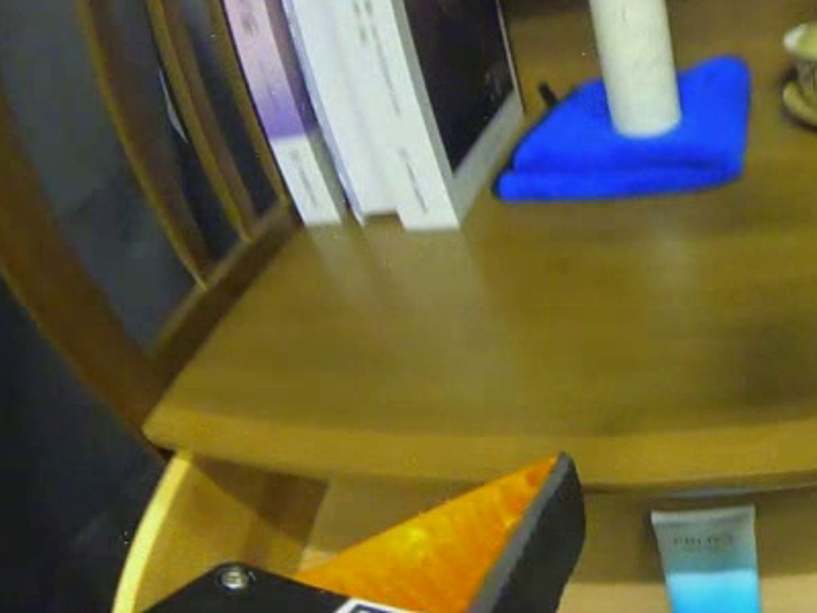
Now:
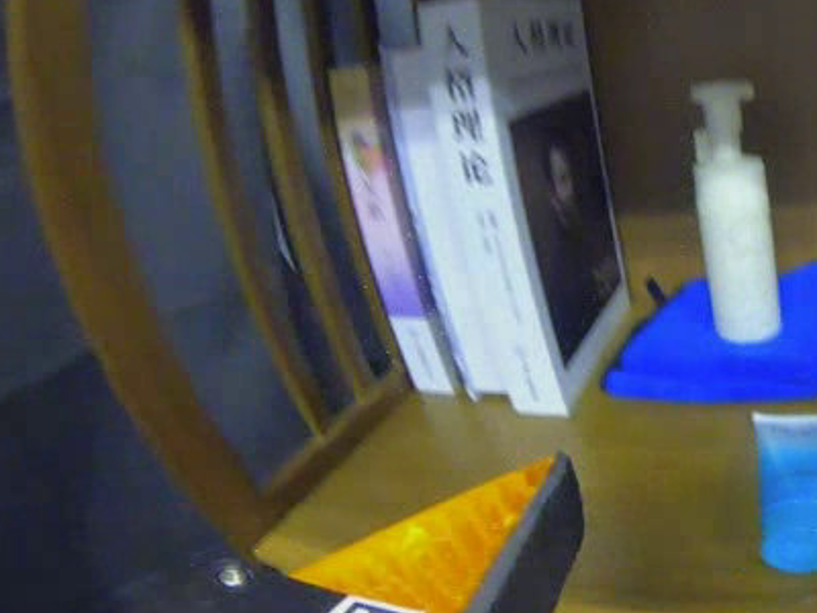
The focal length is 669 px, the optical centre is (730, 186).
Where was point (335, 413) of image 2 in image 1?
[219, 259]
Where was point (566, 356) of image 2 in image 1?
[455, 163]
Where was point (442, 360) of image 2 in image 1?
[327, 184]
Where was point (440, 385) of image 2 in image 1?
[326, 213]
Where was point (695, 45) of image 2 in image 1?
out of view
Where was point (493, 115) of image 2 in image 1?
out of view
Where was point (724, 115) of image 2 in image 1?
out of view
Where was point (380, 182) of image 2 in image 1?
out of view
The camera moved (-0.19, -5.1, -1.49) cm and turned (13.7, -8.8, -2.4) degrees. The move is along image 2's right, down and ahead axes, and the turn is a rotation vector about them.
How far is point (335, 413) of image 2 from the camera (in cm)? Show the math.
Match in image 1: (219, 259)
Lens distortion: too large to triangulate
Depth by eye ~ 32.6 cm
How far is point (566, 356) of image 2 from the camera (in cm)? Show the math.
Match in image 1: (455, 163)
Lens distortion: too large to triangulate
Depth by eye ~ 37.8 cm
